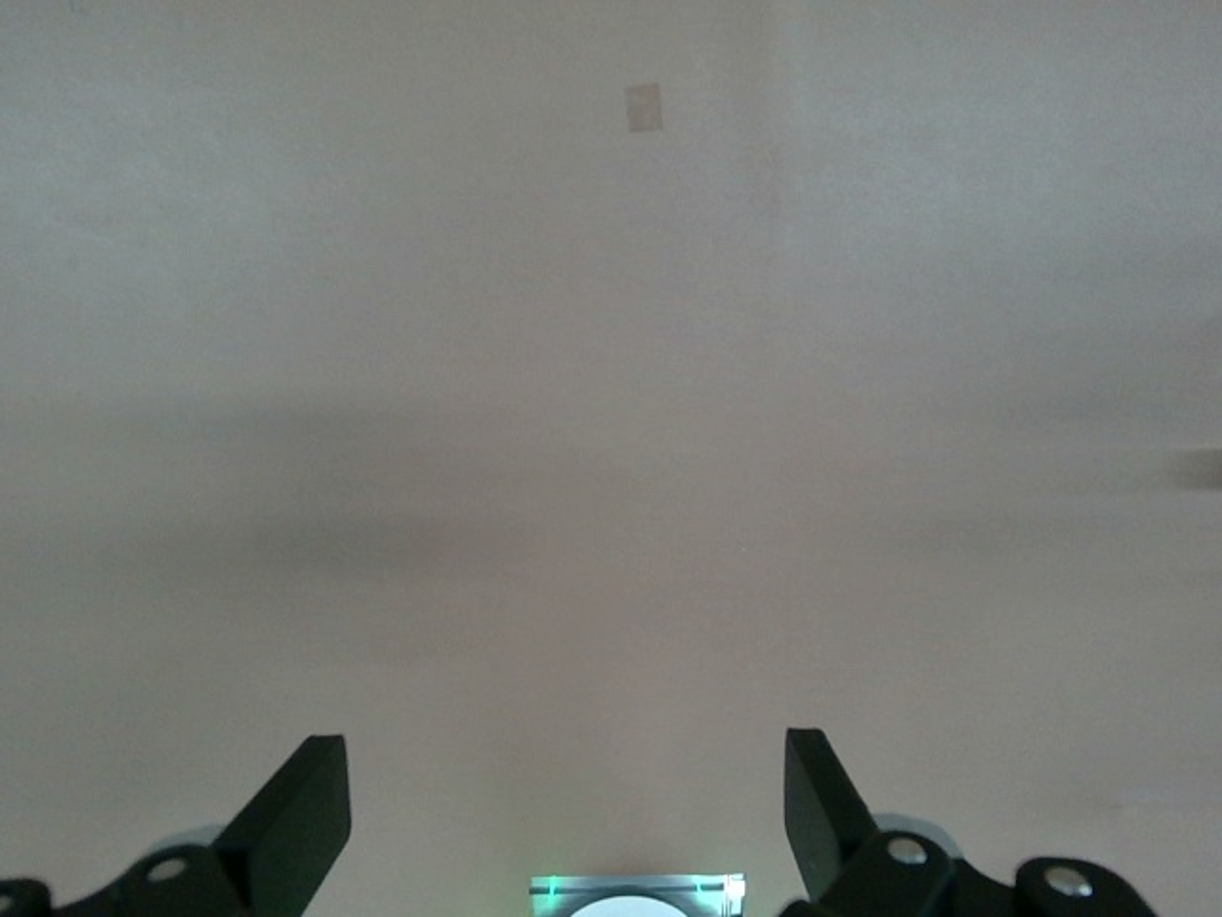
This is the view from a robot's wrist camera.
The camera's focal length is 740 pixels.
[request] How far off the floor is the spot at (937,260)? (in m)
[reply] 0.000 meters.
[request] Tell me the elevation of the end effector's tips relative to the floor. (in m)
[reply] 0.405 meters.
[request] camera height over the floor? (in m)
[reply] 0.548 meters.
